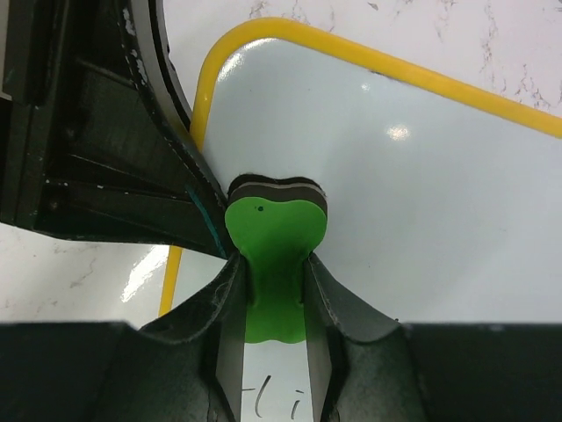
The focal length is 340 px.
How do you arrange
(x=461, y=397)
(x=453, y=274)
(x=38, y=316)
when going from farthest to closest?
1. (x=38, y=316)
2. (x=453, y=274)
3. (x=461, y=397)

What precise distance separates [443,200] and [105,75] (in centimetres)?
13.2

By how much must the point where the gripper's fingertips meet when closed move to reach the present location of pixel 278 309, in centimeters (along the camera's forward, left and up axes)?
(-0.1, -0.2, -2.1)

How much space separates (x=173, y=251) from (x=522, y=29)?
0.44 metres

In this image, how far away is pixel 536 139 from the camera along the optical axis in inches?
5.03

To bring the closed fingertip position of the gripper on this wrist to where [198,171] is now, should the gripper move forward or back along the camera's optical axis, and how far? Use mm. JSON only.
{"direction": "back", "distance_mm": 23}

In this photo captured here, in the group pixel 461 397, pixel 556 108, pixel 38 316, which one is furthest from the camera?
pixel 556 108

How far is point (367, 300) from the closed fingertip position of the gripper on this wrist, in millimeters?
57

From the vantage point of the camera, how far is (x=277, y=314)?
14.9cm

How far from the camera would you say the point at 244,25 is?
0.11 meters

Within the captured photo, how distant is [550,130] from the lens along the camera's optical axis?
0.411ft

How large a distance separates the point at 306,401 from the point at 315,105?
0.632 ft

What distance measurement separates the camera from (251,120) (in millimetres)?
129

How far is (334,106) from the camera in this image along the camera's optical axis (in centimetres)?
12.6

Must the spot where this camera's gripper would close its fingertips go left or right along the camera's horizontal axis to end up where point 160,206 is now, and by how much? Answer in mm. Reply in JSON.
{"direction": "left", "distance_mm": 45}

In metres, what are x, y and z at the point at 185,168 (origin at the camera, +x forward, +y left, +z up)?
(0.126, 0.034, 0.016)

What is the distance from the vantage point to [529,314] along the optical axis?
0.17m

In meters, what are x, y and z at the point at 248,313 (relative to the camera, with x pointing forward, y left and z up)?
(0.145, 0.013, -0.043)

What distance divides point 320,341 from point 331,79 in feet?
0.29

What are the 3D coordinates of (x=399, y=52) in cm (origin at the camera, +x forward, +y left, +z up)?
(35.2, -12.4, 16.5)

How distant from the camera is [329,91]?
12.4 centimetres

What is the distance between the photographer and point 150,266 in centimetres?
28.8

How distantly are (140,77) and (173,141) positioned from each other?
24mm

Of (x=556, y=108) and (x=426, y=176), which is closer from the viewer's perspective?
(x=426, y=176)

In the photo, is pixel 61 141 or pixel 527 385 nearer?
pixel 527 385

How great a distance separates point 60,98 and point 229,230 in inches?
2.70

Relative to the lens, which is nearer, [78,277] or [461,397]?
[461,397]
